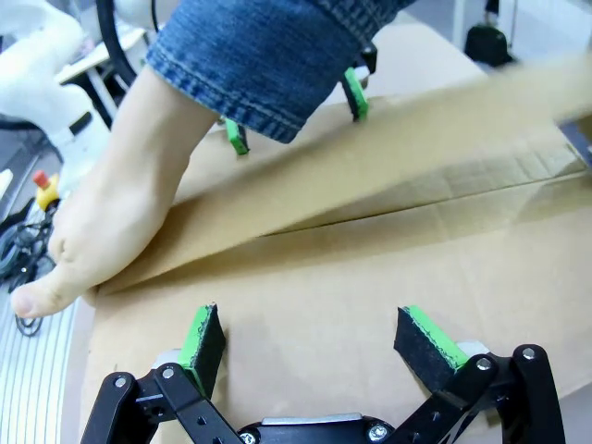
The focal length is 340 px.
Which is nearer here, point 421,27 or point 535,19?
point 421,27

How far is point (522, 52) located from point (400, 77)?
7.344ft

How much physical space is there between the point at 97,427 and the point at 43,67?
0.581 metres

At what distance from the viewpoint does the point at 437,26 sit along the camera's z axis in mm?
2304

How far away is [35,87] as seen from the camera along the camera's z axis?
394 millimetres

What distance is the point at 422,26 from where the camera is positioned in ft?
2.015

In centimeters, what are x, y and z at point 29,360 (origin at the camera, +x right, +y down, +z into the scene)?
(-47.7, 23.4, 43.2)

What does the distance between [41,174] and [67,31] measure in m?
0.364

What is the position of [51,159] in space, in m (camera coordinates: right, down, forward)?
(-2.048, -0.579, 2.254)

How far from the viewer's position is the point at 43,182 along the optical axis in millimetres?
647

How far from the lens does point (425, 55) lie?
1.702ft

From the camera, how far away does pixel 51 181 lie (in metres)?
0.664

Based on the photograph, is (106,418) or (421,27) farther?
(421,27)

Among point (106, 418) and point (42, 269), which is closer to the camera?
point (106, 418)

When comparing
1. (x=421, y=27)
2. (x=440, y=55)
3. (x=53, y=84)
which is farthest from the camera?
(x=421, y=27)

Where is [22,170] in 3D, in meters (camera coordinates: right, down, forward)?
(-2.548, -0.542, 2.366)

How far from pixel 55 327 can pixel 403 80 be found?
0.711m

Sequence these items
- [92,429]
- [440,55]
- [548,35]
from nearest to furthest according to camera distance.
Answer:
1. [92,429]
2. [440,55]
3. [548,35]

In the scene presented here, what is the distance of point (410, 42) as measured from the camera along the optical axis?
562 millimetres

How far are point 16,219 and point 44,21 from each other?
710 mm

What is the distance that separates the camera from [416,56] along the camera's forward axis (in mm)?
516

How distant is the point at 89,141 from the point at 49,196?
0.808 feet

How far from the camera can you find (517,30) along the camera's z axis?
1.755 m
